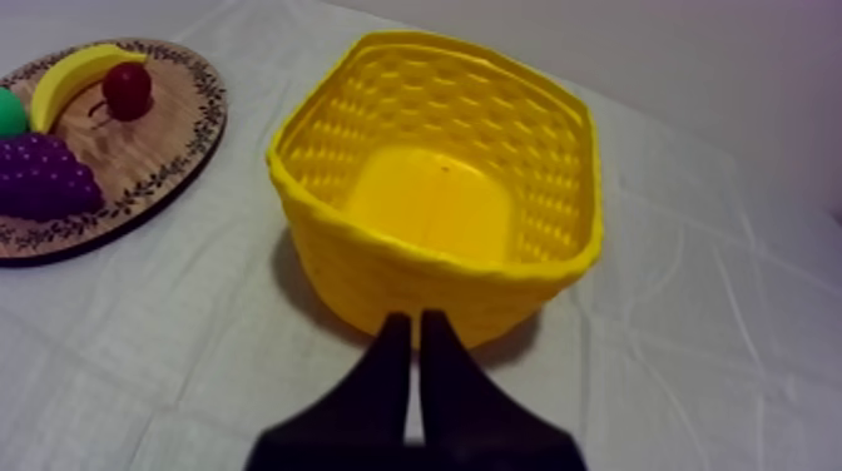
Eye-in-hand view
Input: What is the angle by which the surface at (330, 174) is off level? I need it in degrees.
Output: 72°
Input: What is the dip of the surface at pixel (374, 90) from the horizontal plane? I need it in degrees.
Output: 82°
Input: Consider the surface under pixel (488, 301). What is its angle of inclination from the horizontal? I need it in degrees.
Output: 84°
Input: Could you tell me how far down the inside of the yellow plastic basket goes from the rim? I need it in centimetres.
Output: 10.3 cm
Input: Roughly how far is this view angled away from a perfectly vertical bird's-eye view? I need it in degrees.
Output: 43°
